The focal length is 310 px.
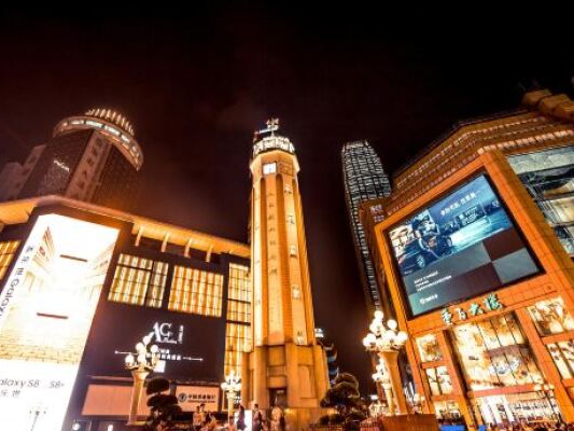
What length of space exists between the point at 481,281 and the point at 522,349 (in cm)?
562

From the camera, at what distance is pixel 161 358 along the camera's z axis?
3043 cm

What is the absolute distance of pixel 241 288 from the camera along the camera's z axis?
39.9 meters

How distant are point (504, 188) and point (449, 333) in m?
14.3

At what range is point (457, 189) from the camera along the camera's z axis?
1277 inches

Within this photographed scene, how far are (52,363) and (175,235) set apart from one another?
19.3 metres

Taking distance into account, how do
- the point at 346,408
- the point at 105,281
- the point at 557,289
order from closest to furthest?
the point at 346,408, the point at 557,289, the point at 105,281

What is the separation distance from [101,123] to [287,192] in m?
45.1

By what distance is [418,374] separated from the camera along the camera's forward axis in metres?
31.8

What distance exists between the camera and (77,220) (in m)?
32.7

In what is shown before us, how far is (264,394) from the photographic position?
24.5 m

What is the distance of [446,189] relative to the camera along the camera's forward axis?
1315 inches

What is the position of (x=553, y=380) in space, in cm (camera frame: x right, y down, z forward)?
(1846, 1155, 2266)

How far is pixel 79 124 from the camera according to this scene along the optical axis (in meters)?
55.5

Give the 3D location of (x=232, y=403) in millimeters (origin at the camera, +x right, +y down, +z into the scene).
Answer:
(-4208, 14163, 22880)

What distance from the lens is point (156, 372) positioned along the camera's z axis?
1155 inches

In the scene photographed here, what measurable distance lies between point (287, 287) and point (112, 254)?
788 inches

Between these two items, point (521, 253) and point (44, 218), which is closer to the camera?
point (521, 253)

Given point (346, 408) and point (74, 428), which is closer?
point (346, 408)

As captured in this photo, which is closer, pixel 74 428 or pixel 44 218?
pixel 74 428

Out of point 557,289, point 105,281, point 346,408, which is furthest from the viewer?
point 105,281

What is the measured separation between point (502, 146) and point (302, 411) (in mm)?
31850

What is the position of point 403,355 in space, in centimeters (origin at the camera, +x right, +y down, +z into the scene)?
(2481, 3011, 6793)
